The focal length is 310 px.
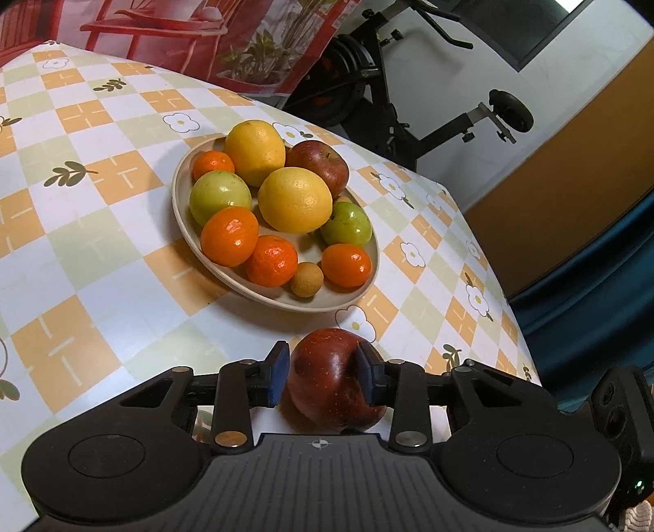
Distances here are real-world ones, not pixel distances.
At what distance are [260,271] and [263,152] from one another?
10.9 cm

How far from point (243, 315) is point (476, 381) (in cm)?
16.1

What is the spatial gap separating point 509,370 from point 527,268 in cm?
59.3

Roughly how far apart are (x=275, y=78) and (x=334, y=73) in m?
0.279

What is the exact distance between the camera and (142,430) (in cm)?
5.8

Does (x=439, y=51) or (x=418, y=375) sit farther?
(x=439, y=51)

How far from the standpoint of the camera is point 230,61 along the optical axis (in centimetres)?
80.1

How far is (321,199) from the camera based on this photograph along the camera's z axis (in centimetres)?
24.3

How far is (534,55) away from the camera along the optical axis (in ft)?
2.786

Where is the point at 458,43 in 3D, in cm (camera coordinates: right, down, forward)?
(61.5, -103.8, 96.4)

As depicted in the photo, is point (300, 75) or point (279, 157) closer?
point (279, 157)

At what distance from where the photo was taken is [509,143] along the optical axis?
43.73 inches

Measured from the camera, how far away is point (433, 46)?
1.078 meters

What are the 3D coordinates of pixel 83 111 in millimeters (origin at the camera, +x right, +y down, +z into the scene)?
(-246, -172, 210)

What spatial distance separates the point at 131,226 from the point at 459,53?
1.525 m

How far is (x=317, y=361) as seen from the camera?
6.07 inches

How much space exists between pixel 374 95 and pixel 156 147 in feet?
3.755

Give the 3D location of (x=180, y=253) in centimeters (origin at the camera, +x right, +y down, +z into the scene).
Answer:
(-10.1, -1.7, 20.4)

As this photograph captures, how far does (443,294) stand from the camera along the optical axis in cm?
37.0

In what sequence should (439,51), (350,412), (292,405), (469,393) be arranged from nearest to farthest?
(469,393), (350,412), (292,405), (439,51)

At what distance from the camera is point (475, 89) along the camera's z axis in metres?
1.078

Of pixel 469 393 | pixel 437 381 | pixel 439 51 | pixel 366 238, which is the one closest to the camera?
pixel 469 393

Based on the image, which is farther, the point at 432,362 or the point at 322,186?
the point at 432,362
